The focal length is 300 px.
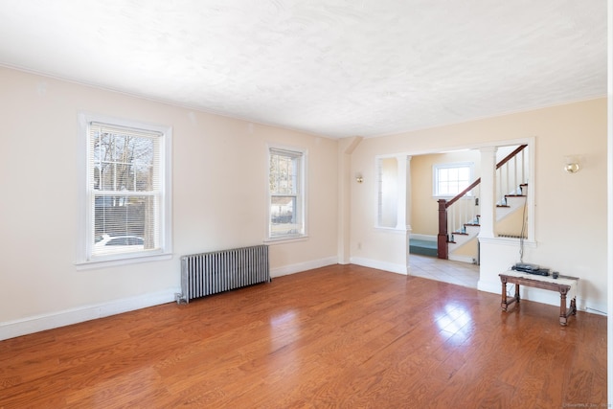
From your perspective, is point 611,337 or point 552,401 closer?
point 611,337

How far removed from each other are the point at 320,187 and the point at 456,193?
4.02 metres

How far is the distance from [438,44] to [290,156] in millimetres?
3361

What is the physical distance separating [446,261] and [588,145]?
11.6ft

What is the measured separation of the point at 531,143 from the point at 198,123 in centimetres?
447

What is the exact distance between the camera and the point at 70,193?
10.3 ft

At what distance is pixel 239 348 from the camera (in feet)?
8.80

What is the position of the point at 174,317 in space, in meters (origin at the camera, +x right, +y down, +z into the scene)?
(-1.49, 1.28, 3.37)

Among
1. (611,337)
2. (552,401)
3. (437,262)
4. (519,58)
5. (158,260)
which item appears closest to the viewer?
(611,337)

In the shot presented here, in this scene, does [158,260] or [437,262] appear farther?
[437,262]

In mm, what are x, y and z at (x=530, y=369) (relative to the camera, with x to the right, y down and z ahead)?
(1775, 1307, 2357)

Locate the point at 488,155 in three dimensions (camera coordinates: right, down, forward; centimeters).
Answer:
(266, -71, 433)

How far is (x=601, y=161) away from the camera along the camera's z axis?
11.3 ft

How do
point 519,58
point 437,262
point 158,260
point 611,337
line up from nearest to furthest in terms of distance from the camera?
point 611,337
point 519,58
point 158,260
point 437,262

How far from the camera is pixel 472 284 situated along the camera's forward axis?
15.5 ft

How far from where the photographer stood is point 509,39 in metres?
2.26

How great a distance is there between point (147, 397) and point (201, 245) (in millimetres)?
2296

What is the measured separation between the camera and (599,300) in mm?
3475

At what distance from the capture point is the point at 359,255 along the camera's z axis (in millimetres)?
6082

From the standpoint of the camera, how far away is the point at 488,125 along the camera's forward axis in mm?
4328

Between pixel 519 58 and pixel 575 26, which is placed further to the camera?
pixel 519 58

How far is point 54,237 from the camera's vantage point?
10.00 ft

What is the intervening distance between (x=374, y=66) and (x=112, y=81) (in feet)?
8.90
